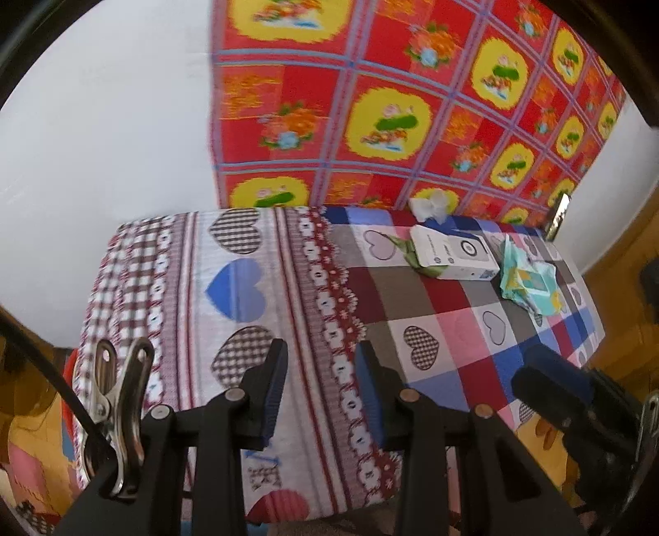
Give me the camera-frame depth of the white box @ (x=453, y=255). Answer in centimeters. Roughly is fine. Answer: 33 centimeters
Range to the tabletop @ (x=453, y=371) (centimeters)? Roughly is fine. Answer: 26 centimeters
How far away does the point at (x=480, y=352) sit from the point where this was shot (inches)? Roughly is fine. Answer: 11 inches
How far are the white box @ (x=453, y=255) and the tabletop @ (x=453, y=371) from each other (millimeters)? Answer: 164 millimeters
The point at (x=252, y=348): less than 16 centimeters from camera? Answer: no
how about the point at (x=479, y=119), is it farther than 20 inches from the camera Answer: no
